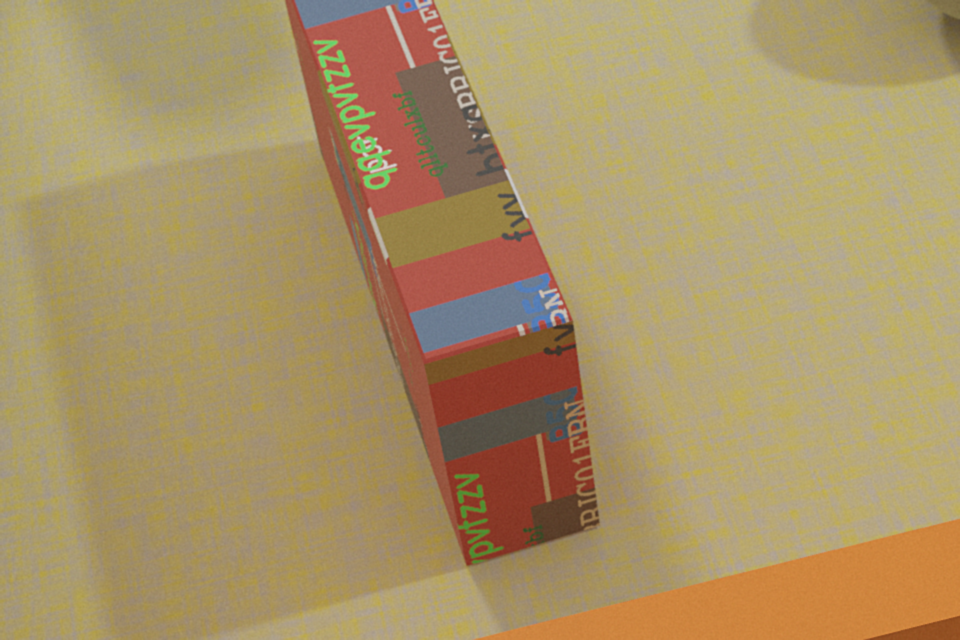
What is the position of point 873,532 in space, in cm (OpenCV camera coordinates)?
(10.3, 5.6, 58.4)

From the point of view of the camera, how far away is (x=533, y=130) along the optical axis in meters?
0.702

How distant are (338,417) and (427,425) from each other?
5.7cm

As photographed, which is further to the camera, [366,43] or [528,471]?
[366,43]

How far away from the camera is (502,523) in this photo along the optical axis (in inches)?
22.95

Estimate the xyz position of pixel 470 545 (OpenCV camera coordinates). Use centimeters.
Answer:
(-0.2, 5.9, 58.6)

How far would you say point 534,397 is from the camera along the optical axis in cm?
55.1

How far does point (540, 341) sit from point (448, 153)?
6.7 centimetres

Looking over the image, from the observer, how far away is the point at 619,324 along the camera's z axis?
0.644m

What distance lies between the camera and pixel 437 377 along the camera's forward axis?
0.536 meters

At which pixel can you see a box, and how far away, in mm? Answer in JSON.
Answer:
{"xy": [451, 272], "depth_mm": 549}

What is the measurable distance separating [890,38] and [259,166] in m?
0.205

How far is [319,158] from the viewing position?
0.706m

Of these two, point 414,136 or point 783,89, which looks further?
point 783,89

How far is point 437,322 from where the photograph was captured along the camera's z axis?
0.539 metres

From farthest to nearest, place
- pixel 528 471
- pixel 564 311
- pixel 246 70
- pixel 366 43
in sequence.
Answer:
1. pixel 246 70
2. pixel 366 43
3. pixel 528 471
4. pixel 564 311

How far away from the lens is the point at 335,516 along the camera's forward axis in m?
0.609

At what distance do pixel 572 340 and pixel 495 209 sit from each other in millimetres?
44
